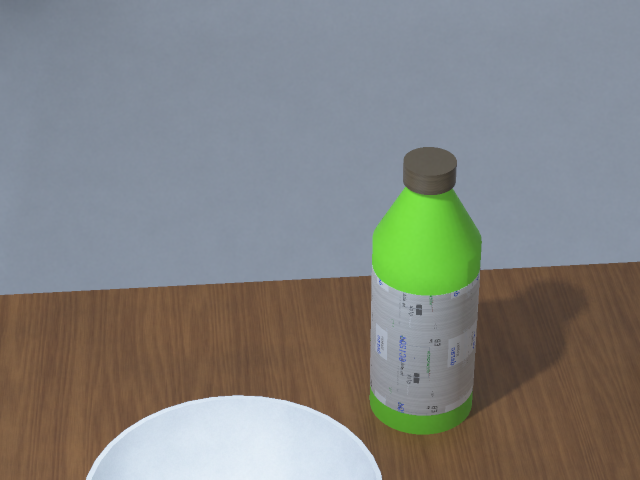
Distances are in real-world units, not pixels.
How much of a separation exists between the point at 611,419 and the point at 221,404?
0.241m

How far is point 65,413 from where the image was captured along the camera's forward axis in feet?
3.550

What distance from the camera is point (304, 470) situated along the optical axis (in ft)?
3.322

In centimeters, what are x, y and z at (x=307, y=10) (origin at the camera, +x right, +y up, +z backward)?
(-2.4, 43.6, -336.8)

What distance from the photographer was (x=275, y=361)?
3.684ft

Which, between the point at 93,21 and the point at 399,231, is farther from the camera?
the point at 93,21

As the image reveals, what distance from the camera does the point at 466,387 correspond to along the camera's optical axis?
106.1cm

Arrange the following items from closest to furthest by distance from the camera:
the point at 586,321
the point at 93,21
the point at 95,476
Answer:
the point at 95,476 → the point at 586,321 → the point at 93,21

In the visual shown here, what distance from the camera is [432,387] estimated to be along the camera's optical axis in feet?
3.427

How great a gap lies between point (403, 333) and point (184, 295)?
0.687ft

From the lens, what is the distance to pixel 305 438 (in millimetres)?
1015

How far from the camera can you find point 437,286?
1.002 meters

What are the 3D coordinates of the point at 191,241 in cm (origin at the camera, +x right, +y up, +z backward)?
(-19.9, -0.2, -273.9)

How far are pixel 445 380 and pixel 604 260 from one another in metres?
1.690

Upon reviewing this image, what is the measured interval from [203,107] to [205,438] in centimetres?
208.3

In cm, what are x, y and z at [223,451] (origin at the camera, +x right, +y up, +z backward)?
(-5.6, -12.2, -102.3)

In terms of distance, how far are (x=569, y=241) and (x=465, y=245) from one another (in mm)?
1761

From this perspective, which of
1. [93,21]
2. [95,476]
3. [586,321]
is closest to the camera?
[95,476]

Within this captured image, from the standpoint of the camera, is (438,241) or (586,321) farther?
(586,321)

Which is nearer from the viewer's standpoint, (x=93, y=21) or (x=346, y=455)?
(x=346, y=455)

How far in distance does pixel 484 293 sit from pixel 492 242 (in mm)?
1562

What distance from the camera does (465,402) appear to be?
106.8 centimetres

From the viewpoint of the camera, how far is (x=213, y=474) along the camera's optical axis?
1019 millimetres
